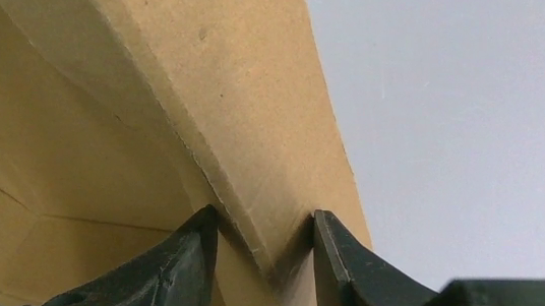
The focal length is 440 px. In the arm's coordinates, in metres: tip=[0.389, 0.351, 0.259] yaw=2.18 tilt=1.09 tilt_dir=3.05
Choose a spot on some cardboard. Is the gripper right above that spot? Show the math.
Cardboard: pixel (34, 180)
Spot straight below the gripper: (266, 218)
Offset right in the image ≈ 0.010 m (measured parallel to the ground, though from here the point appears left of the landing spot)
Offset up in the image ≈ -0.012 m (measured parallel to the ground, though from here the point appears above the landing spot)
Image right, in the arm's axes = (cos(yaw), sin(yaw)) = (cos(2.18), sin(2.18)) = (-0.572, 0.820)
Image up, in the arm's axes = (-sin(yaw), cos(yaw)) = (-0.820, -0.572)
Move = offset right × image right + offset up × image up = 0.010 × (-0.572, 0.820) + (-0.012) × (-0.820, -0.572) = (0.004, 0.015) m
New position = tip + move = (0.389, 0.351) + (0.004, 0.015) = (0.393, 0.366) m
Length of the move = √(0.004² + 0.015²) = 0.016 m
Lined up (within 0.02 m)? 0.016 < 0.02, so yes
